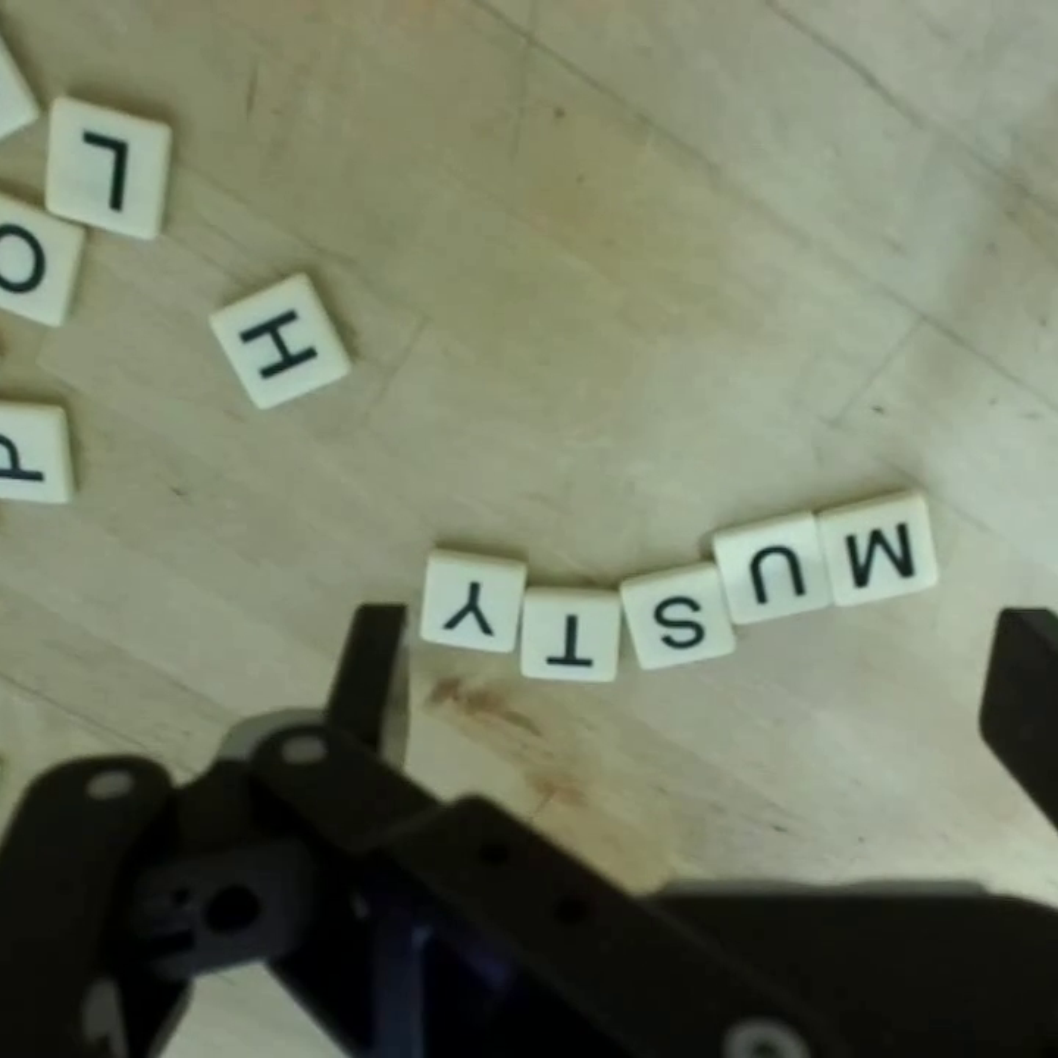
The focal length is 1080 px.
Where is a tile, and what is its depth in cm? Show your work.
Pixel: (276, 335)
Endpoints: (255, 294), (305, 392)
Size in pixels = √((305 − 255)² + (392 − 294)²) = 110 px
Physical size ≈ 1.9 cm
Depth = focal length × physical size ÷ size in pixels = 1080 × 1.9 ÷ 110 = 18.7 cm
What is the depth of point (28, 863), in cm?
9.6
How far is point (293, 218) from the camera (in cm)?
18.2
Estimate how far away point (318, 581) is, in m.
0.211
